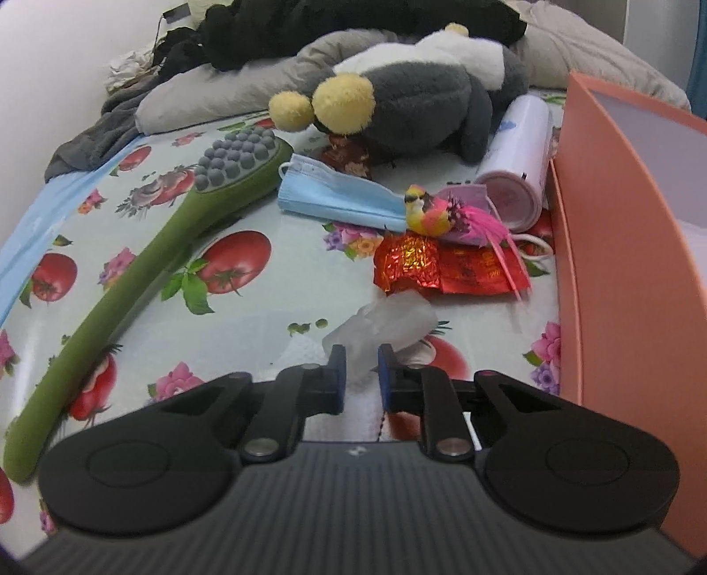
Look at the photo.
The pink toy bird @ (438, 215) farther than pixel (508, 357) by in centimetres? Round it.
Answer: 4 centimeters
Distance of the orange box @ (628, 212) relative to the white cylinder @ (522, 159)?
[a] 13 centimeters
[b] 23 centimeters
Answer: [a]
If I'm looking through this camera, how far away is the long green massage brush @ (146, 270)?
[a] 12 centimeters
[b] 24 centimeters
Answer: [b]
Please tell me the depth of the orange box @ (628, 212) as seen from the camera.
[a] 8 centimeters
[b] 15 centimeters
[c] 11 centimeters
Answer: [c]
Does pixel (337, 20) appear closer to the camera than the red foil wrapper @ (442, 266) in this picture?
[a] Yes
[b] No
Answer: [b]
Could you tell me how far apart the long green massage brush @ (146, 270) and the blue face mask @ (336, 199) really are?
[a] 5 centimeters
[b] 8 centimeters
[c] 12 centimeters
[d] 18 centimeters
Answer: [d]
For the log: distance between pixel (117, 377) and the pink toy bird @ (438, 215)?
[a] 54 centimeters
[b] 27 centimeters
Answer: [b]
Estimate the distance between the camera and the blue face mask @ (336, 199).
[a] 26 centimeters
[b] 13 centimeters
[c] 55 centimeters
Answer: [a]
